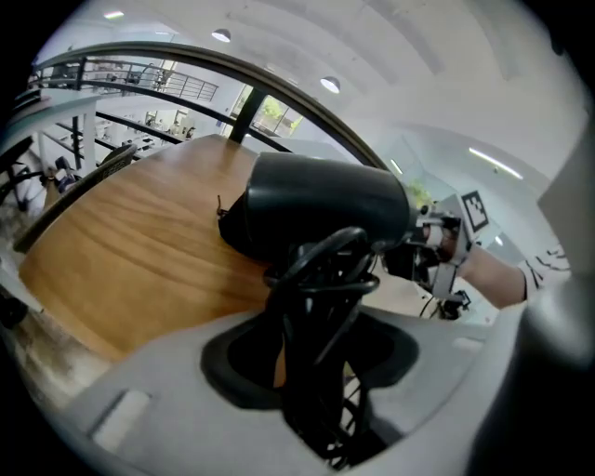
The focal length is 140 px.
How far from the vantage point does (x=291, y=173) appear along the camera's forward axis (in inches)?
3.06

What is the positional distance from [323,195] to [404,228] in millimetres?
64

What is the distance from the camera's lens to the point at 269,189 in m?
0.07

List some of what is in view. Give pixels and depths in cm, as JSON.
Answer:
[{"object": "hair dryer", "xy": [325, 209], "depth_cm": 8.0}]

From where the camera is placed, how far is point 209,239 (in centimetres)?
16.6

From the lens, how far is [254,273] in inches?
6.83

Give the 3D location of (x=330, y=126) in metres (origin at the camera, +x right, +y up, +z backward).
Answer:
(0.115, 0.468, -0.499)

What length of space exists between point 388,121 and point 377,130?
0.46 metres

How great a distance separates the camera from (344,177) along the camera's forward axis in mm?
80

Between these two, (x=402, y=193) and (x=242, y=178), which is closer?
(x=402, y=193)

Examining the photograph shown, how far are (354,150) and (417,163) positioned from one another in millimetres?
4450

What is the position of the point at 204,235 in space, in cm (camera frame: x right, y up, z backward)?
(-13.2, 0.2, -16.4)

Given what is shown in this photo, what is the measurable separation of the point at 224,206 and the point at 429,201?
77.7cm

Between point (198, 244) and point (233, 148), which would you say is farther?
point (233, 148)

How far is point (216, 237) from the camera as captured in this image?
0.569 feet

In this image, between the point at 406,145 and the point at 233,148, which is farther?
the point at 406,145

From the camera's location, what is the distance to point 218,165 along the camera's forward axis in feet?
0.94

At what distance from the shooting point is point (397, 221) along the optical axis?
0.09 metres
